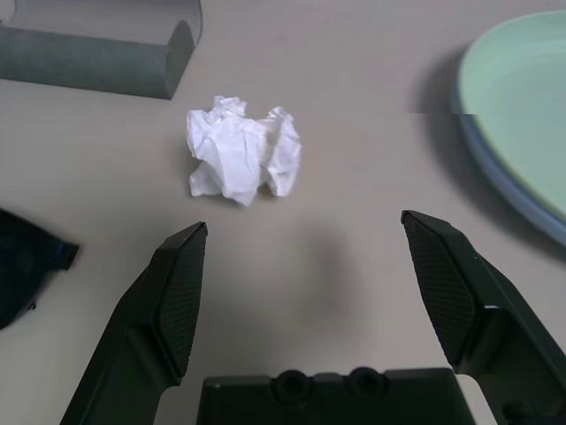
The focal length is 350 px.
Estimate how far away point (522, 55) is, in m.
0.23
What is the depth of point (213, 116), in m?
0.16
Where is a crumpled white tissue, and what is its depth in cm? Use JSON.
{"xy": [240, 158], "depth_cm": 16.8}
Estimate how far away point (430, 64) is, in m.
0.25
